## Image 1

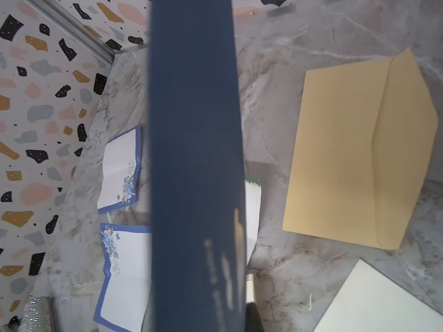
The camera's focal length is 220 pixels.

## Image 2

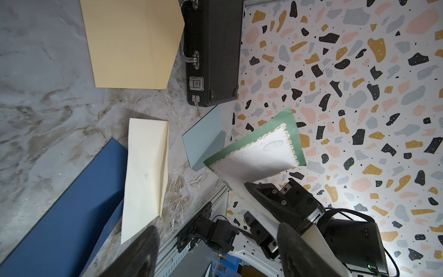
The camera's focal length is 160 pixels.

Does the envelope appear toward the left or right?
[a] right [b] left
b
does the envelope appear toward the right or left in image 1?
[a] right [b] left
a
